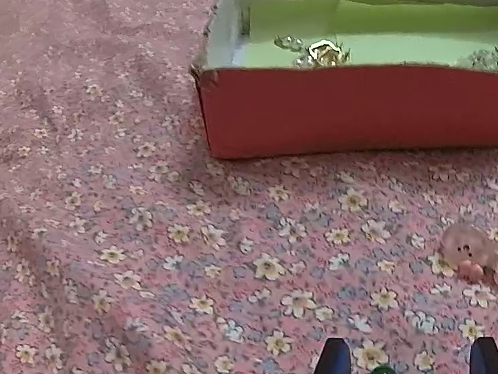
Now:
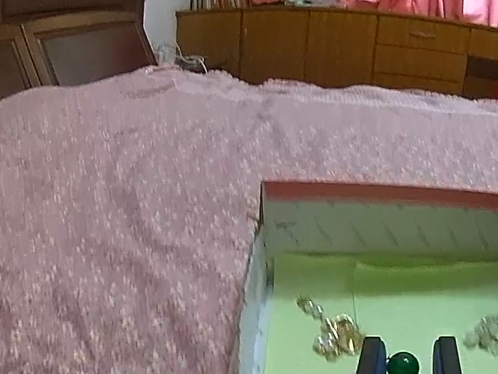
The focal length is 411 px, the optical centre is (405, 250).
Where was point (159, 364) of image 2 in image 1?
[123, 111]
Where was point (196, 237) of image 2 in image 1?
[168, 16]
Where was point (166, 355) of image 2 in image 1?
[131, 101]
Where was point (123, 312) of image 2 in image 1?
[88, 81]
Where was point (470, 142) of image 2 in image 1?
out of view
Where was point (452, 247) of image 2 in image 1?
out of view
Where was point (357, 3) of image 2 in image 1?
out of view
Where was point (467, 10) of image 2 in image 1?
out of view
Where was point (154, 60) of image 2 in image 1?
out of view
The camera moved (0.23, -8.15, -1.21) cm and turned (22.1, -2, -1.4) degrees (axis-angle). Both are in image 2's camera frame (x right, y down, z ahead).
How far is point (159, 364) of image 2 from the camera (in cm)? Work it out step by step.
In image 1: (123, 111)
Lens distortion: too large to triangulate
Depth by eye ~ 22.4 cm
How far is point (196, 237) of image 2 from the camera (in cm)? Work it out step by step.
In image 1: (168, 16)
Lens distortion: too large to triangulate
Depth by eye ~ 35.1 cm
